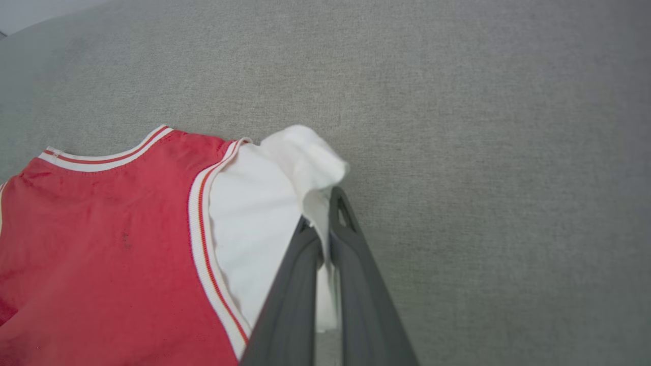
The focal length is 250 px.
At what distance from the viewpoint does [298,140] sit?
0.12 meters

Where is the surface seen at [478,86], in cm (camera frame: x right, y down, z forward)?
(11.8, -7.2, 18.7)

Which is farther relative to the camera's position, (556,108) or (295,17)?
(295,17)

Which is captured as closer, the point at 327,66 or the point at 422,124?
the point at 422,124

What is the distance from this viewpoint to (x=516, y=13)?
8.08 inches

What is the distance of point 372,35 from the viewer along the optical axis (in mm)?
220

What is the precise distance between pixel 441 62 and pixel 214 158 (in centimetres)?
19.8

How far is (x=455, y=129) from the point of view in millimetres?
179

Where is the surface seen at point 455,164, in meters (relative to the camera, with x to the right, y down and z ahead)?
(0.091, -0.011, 0.171)

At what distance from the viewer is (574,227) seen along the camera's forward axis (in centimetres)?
14.9

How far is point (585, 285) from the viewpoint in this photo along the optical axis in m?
0.14

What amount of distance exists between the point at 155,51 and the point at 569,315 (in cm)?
42.2

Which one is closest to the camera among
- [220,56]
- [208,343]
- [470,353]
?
[470,353]

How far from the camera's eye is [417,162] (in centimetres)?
17.6

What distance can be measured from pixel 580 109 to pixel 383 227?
16.8cm

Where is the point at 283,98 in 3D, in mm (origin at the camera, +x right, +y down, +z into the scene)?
(-34, -70, 212)

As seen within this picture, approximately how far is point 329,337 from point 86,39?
0.47 meters

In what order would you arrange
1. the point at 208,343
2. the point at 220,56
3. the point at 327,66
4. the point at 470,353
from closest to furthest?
1. the point at 470,353
2. the point at 208,343
3. the point at 327,66
4. the point at 220,56

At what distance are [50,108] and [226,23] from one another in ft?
0.78

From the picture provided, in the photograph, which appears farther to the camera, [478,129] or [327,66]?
[327,66]

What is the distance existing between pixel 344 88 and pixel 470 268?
160 mm

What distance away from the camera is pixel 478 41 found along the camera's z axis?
0.658ft

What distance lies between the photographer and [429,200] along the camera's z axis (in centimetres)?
16.7
